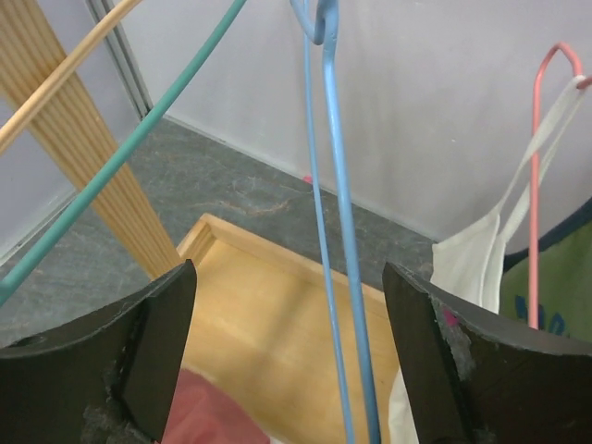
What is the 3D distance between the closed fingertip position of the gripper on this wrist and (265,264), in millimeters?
441

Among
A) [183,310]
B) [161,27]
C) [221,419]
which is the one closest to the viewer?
[183,310]

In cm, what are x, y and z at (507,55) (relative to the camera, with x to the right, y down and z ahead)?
(22.0, -17.2, 36.9)

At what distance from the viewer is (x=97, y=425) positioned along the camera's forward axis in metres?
0.076

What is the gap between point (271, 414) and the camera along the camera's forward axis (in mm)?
472

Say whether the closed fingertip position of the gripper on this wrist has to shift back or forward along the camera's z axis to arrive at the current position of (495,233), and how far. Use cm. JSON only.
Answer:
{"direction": "forward", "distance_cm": 11.9}

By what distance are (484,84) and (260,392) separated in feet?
1.547

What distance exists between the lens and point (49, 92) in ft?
0.761

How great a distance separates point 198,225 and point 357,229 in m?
0.267

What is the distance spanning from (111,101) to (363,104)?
52.5 centimetres

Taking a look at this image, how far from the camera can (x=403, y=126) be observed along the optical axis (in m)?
0.499

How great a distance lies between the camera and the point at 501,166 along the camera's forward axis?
1.532 ft

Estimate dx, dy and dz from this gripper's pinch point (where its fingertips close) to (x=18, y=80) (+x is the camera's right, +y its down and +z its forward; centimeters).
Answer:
(-16.9, -10.9, 7.3)

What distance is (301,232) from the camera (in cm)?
62.4

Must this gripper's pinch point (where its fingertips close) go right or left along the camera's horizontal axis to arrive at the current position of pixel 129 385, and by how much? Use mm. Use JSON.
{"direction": "left", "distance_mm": 39}

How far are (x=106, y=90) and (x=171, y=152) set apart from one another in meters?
0.176

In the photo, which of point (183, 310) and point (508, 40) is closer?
point (183, 310)

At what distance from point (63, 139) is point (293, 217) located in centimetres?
41.7

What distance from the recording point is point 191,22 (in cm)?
56.1

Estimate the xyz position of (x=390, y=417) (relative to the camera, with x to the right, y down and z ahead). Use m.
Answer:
(0.114, 0.230, 0.423)

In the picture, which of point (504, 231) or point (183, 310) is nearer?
point (183, 310)

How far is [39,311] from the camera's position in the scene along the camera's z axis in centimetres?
54.5

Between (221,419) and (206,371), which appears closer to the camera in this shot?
(221,419)

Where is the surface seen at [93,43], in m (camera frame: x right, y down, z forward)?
(-0.141, -0.126, 0.251)

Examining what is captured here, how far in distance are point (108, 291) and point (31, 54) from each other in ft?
1.385

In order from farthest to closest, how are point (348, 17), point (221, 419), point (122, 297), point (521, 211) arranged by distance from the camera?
point (122, 297) → point (348, 17) → point (221, 419) → point (521, 211)

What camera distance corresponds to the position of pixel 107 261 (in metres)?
0.590
